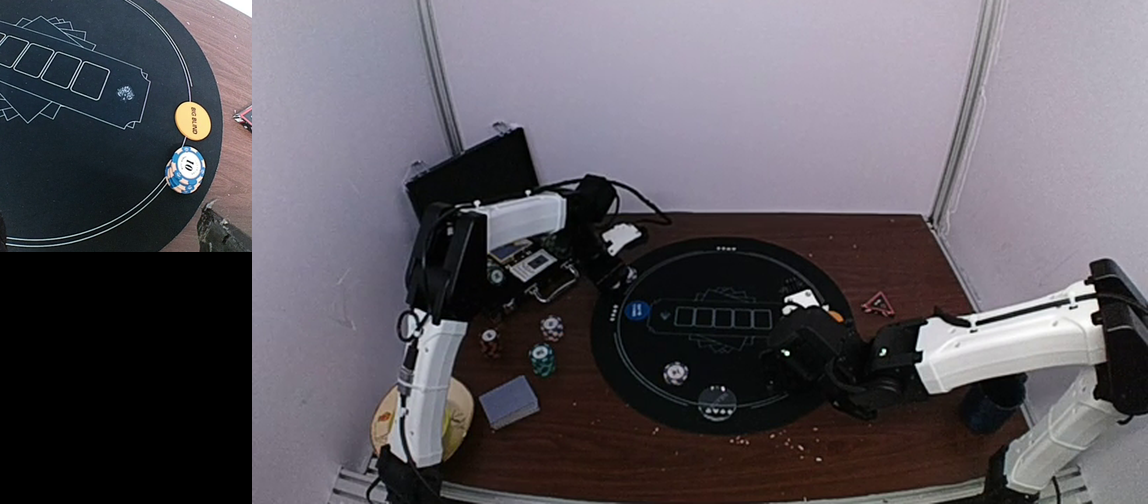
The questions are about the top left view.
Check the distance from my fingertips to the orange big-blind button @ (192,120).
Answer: Around 19 centimetres, I'd say.
